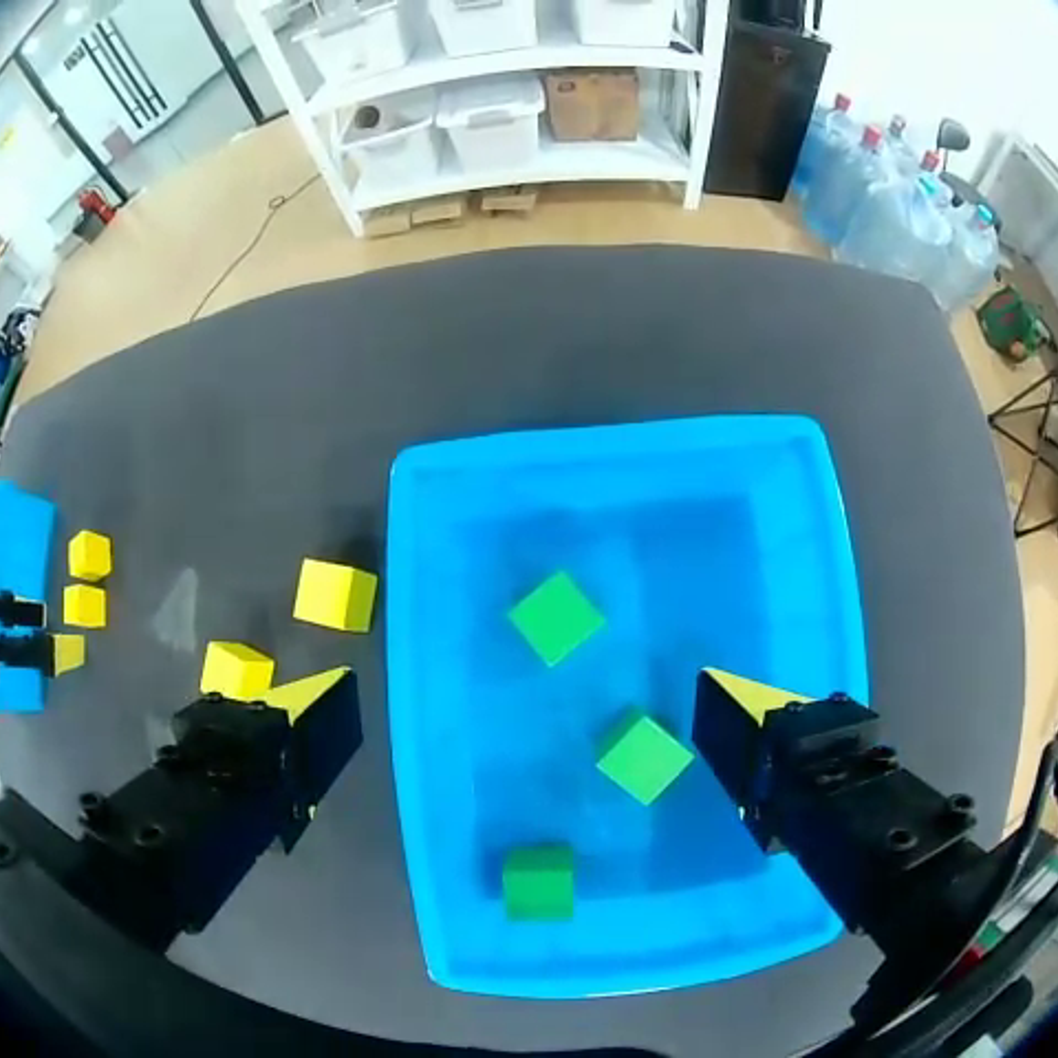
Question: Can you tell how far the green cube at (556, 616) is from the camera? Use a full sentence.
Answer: The distance from the camera to the green cube at (556, 616) is 18.3 cm.

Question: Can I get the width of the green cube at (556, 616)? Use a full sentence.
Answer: For the green cube at (556, 616), the width is 2.8 cm.

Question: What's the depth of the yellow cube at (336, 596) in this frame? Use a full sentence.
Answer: In camera coordinates, the yellow cube at (336, 596) has a depth of 20.1 cm.

